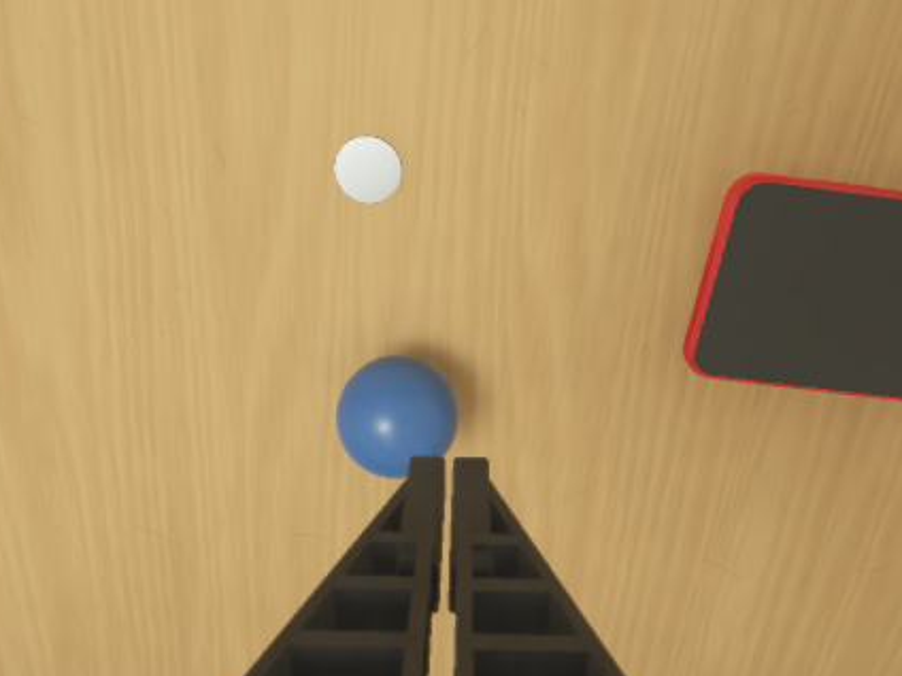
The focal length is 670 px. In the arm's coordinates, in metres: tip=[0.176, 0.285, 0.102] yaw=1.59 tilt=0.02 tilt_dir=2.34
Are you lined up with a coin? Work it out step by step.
Coin: at (369, 169)
Going straight down, the gripper lands at: (455, 229)
Gap right in the image ≈ -0.029 m
Gap up in the image ≈ 0.022 m
Image right, in the arm's axes = (cos(yaw), sin(yaw)) = (cos(1.59), sin(1.59)) = (-0.019, 1.000)
Image up, in the arm's axes = (-sin(yaw), cos(yaw)) = (-1.000, -0.019)
Move = gap right · image right + gap up · image up = -0.029 · (-0.019, 1.000) + 0.022 · (-1.000, -0.019) = (-0.021, -0.029) m
Target = tip + move = (0.176, 0.285) + (-0.021, -0.029) = (0.155, 0.256) m
Distance to move = √((-0.021)² + (-0.029)²) = 0.036 m
Lined up (within 0.02 m)? 0.036 ≥ 0.02, so no
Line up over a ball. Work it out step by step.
Ball: at (396, 415)
Going straight down, the gripper lands at: (455, 229)
Gap right in the image ≈ -0.018 m
Gap up in the image ≈ -0.050 m
Image right, in the arm's axes = (cos(yaw), sin(yaw)) = (cos(1.59), sin(1.59)) = (-0.019, 1.000)
Image up, in the arm's axes = (-sin(yaw), cos(yaw)) = (-1.000, -0.019)
Move = gap right · image right + gap up · image up = -0.018 · (-0.019, 1.000) + (-0.050) · (-1.000, -0.019) = (0.050, -0.017) m
Target = tip + move = (0.176, 0.285) + (0.050, -0.017) = (0.226, 0.268) m
Distance to move = √(0.050² + (-0.017)²) = 0.053 m
Already lined up (within 0.02 m)? 0.053 ≥ 0.02, so no
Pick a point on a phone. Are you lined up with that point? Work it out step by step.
Phone: at (881, 296)
Going straight down, the gripper lands at: (455, 229)
Gap right in the image ≈ 0.149 m
Gap up in the image ≈ -0.019 m
Image right, in the arm's axes = (cos(yaw), sin(yaw)) = (cos(1.59), sin(1.59)) = (-0.019, 1.000)
Image up, in the arm's axes = (-sin(yaw), cos(yaw)) = (-1.000, -0.019)
Move = gap right · image right + gap up · image up = 0.149 · (-0.019, 1.000) + (-0.019) · (-1.000, -0.019) = (0.016, 0.149) m
Target = tip + move = (0.176, 0.285) + (0.016, 0.149) = (0.192, 0.434) m
Distance to move = √(0.016² + 0.149²) = 0.150 m
Lined up (within 0.02 m)? 0.150 ≥ 0.02, so no
